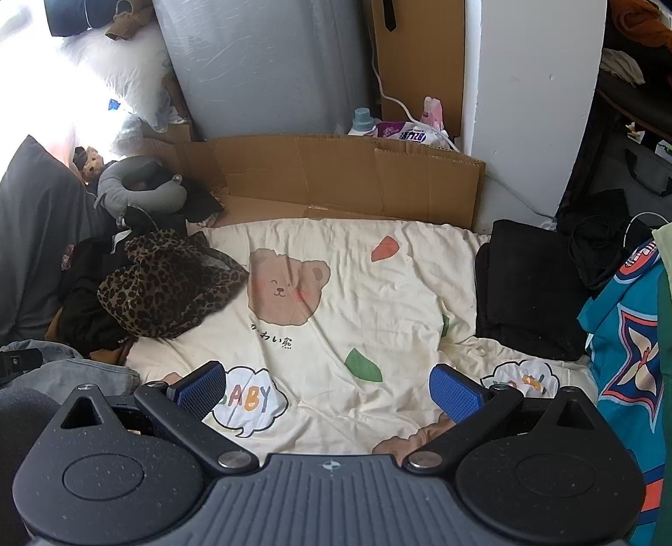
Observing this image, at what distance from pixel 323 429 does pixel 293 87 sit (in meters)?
0.75

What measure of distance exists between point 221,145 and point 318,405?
74.5 cm

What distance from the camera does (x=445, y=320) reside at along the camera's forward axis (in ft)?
1.98

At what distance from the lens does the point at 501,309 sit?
566mm

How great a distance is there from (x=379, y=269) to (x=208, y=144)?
626 millimetres

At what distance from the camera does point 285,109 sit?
2.427ft

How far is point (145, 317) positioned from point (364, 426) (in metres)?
0.50

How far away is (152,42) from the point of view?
23.84 inches

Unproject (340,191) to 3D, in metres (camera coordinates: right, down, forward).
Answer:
(0.011, -0.211, 0.825)

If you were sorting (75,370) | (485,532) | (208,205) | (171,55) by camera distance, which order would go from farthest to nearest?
1. (208,205)
2. (171,55)
3. (75,370)
4. (485,532)

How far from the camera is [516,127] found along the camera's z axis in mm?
519

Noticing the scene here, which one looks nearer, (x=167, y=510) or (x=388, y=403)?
(x=167, y=510)

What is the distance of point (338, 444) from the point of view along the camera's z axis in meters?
0.50

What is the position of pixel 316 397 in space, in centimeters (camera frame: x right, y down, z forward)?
(-3.7, 22.6, 55.9)

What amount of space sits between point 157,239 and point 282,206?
0.38m

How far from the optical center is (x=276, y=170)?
2.817 feet

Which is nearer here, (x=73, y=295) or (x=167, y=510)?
(x=167, y=510)

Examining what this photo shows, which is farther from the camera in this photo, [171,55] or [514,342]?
[171,55]

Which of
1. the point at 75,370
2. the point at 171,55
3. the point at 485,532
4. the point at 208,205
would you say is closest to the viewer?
the point at 485,532

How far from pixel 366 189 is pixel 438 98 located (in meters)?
0.38

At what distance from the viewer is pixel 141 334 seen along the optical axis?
61.6 centimetres

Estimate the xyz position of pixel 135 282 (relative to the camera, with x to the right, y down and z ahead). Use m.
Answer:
(-0.433, 0.015, 0.603)

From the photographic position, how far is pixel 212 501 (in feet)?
0.13
